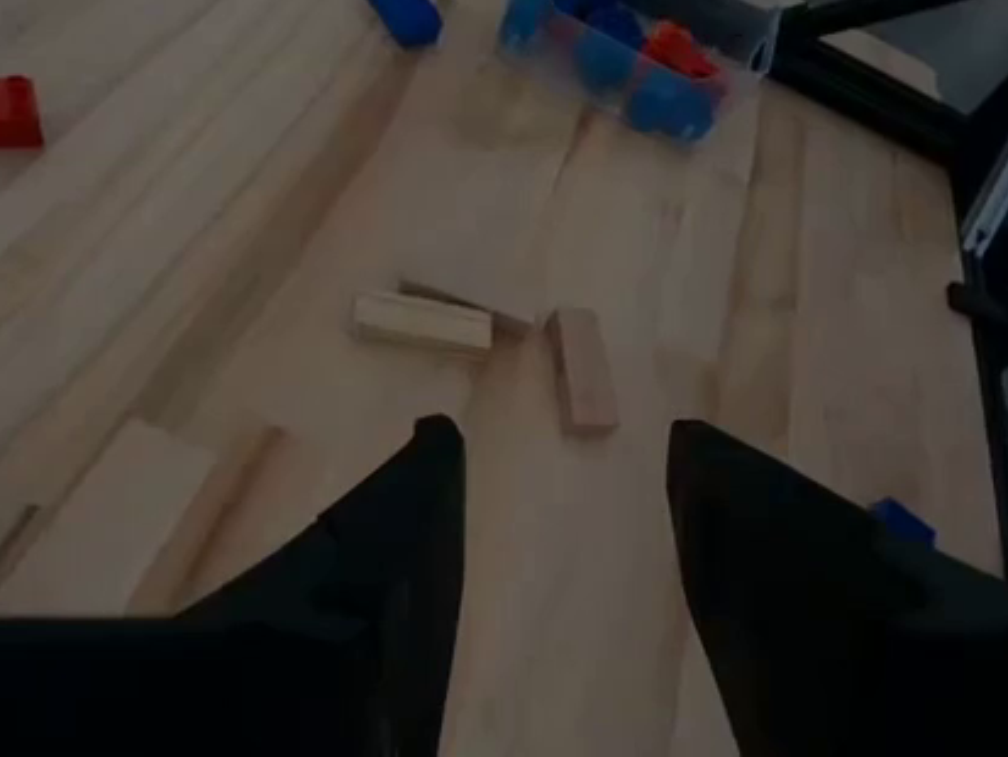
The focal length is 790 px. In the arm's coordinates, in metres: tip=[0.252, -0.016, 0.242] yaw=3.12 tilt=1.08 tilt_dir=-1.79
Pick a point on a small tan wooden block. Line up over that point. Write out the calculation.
Small tan wooden block: pixel (584, 382)
Spot straight below the gripper: below the image
Gap right in the image ≈ 0.119 m
Gap up in the image ≈ 0.195 m
Image right, in the arm's axes = (cos(yaw), sin(yaw)) = (cos(3.12), sin(3.12)) = (-1.000, 0.022)
Image up, in the arm's axes = (-sin(yaw), cos(yaw)) = (-0.022, -1.000)
Move = gap right × image right + gap up × image up = 0.119 × (-1.000, 0.022) + 0.195 × (-0.022, -1.000) = (-0.123, -0.192) m
New position = tip + move = (0.252, -0.016) + (-0.123, -0.192) = (0.129, -0.208) m
Distance to move = √((-0.123)² + (-0.192)²) = 0.228 m
Lined up before moving (within 0.02 m)? 0.228 ≥ 0.02, so no
